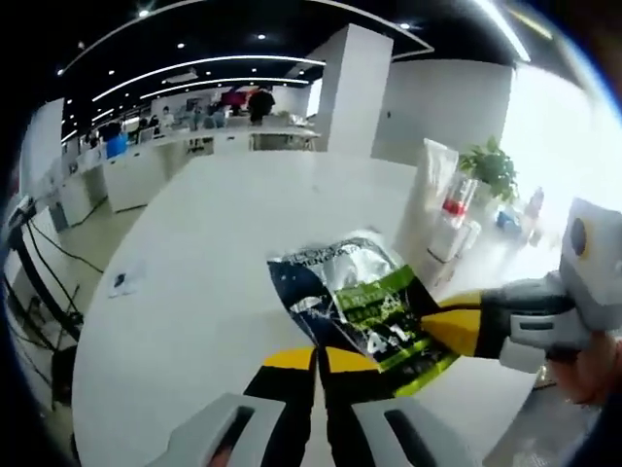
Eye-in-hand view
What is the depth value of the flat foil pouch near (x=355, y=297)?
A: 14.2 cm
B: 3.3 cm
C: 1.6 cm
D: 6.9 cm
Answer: A
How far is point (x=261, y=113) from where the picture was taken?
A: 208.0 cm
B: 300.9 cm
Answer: B
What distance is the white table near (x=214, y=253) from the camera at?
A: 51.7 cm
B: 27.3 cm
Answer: B
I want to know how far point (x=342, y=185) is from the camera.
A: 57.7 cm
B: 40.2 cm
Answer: A
